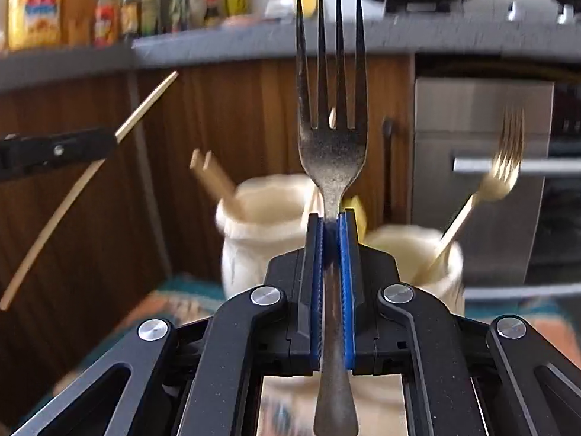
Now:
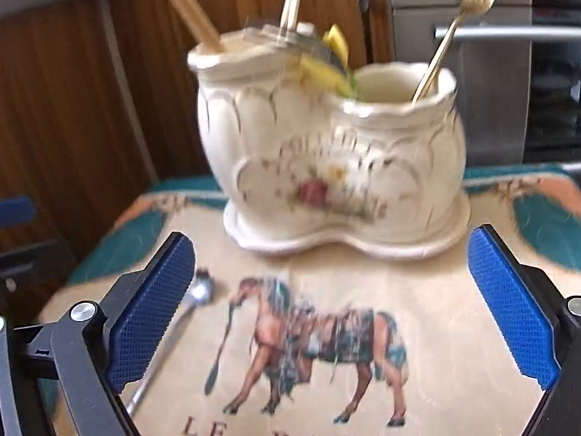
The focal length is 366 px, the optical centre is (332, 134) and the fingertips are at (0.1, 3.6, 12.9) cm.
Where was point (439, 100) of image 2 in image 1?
[447, 284]
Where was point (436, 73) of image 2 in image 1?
[448, 247]
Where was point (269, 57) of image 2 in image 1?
[294, 238]
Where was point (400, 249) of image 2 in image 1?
[394, 394]
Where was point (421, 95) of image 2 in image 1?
[431, 270]
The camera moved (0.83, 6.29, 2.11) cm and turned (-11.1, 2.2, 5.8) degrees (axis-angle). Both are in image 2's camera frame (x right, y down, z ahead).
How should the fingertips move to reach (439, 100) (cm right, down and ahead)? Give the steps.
In image 1: (447, 284)
Lens distortion: too large to triangulate
Depth by eye ~ 18.8 cm
Right of the camera ~ 5.7 cm
Down from the camera ~ -1.8 cm
From the fingertips = (right, down, depth) - fingertips = (5.7, -1.8, 18.8) - (0.1, 3.6, 12.9) = (5.6, -5.4, 5.9) cm
Between the fingers? no
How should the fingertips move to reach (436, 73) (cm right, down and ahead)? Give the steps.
In image 1: (448, 247)
Lens distortion: too large to triangulate
Depth by eye ~ 22.4 cm
Right of the camera ~ 6.6 cm
Down from the camera ~ -3.9 cm
From the fingertips = (right, down, depth) - fingertips = (6.6, -3.9, 22.4) - (0.1, 3.6, 12.9) = (6.5, -7.5, 9.5) cm
Between the fingers? no
